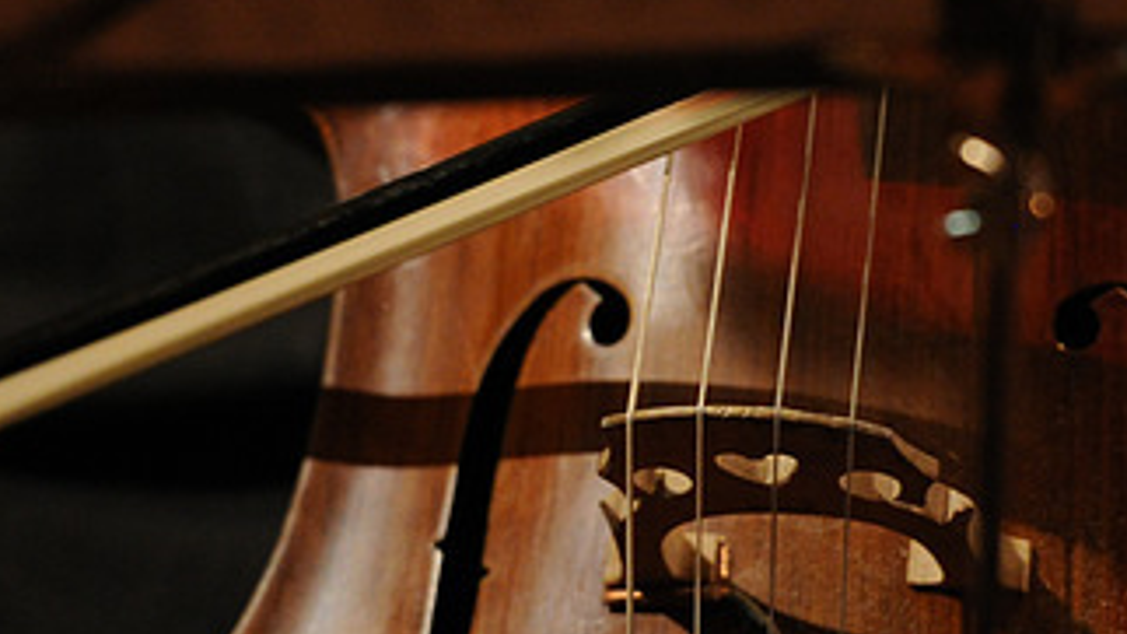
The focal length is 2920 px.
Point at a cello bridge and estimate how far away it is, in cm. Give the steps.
Location: (775, 481)
Opposite edges: (603, 478), (1027, 544)
Apparent size = sqrt((1027 - 603)**2 + (544 - 478)**2) = 429 px
True size ~ 9.4 cm
Depth = focal length * true size / apparent size = 2920 * 9.4 / 429 = 64.0 cm
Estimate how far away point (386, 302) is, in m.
0.715
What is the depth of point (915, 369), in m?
0.666
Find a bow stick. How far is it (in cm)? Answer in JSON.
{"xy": [124, 334], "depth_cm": 70.3}
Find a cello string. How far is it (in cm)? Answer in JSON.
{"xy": [845, 544], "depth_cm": 63.7}
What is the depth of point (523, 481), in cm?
67.6
